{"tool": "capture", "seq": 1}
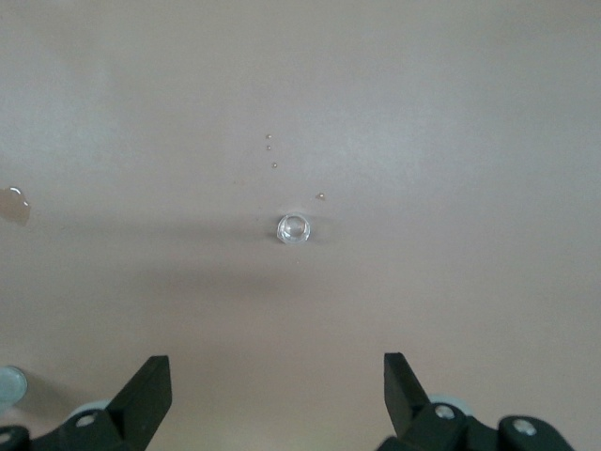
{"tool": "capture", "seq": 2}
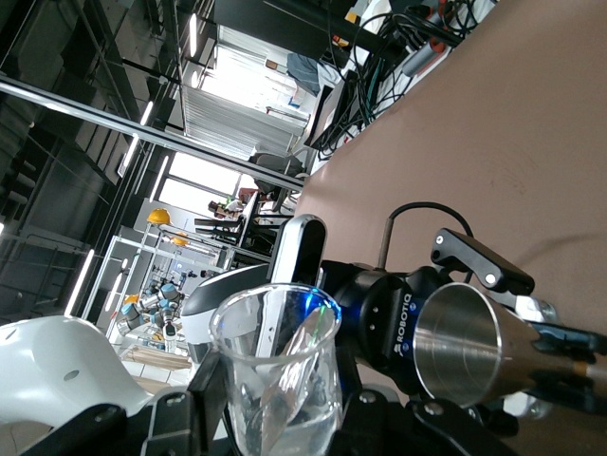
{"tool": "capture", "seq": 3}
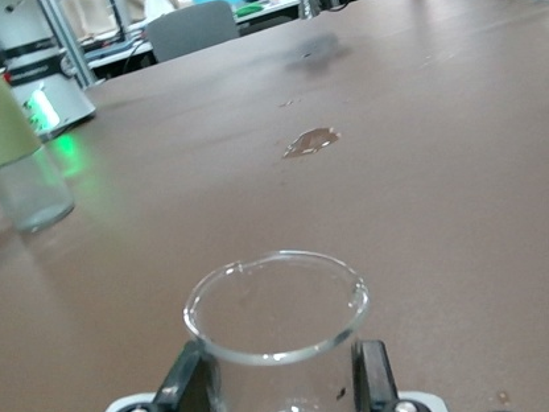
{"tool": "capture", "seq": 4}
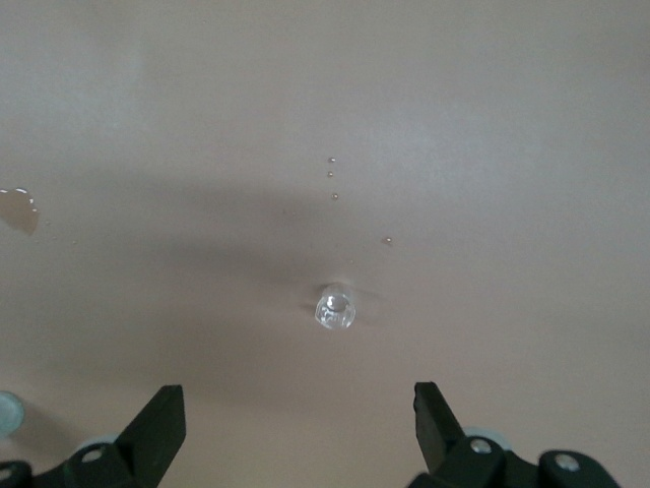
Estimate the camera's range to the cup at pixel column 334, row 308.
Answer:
approx. 57.3 centimetres
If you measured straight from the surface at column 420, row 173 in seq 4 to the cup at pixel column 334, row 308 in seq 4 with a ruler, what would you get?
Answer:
approx. 22.5 centimetres
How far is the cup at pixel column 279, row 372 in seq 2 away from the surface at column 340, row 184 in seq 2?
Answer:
approx. 82.6 centimetres
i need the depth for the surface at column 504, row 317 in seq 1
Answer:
approx. 65.4 centimetres
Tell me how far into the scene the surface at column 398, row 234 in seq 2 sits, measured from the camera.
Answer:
approx. 55.9 centimetres
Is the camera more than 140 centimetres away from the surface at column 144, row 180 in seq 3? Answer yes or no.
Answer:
no
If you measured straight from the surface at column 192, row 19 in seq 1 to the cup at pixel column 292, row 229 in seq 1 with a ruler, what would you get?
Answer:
approx. 38.5 centimetres
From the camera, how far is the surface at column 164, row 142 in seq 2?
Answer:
approx. 130.5 centimetres
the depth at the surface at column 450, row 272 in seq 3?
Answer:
approx. 30.8 centimetres
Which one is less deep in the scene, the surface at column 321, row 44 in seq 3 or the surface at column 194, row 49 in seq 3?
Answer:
the surface at column 321, row 44 in seq 3
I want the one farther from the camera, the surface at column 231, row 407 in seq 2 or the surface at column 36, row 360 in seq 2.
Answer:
the surface at column 36, row 360 in seq 2
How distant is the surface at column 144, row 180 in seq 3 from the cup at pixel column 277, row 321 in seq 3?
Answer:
approx. 52.5 centimetres
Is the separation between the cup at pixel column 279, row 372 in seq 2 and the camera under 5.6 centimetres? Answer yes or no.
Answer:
no
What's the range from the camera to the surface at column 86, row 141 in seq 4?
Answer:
approx. 55.2 centimetres
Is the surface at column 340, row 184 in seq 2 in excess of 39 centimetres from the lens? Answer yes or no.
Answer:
yes
